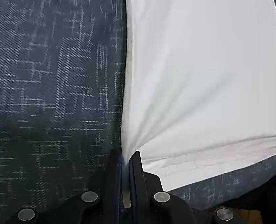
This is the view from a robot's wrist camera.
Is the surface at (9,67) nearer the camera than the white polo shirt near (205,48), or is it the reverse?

The surface at (9,67).

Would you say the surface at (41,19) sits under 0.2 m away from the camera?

Yes.

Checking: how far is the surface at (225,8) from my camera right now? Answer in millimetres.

261 mm.

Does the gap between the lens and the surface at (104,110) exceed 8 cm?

Yes.

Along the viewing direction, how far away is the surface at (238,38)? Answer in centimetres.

25.9 cm.

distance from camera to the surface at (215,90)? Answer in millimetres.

206 mm.

